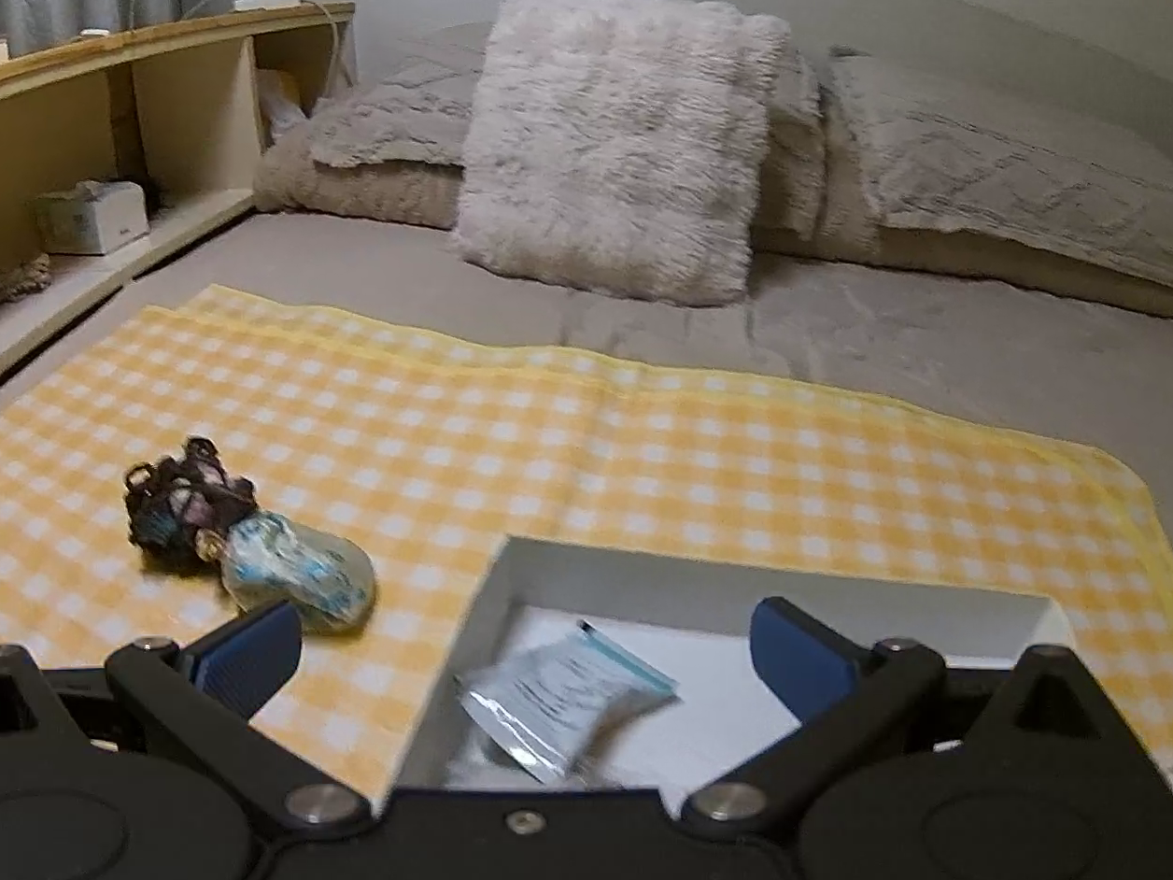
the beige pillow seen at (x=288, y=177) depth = 90.9 centimetres
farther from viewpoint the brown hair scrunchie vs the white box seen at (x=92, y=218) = the white box
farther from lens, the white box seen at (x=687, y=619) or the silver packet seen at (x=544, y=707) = the white box
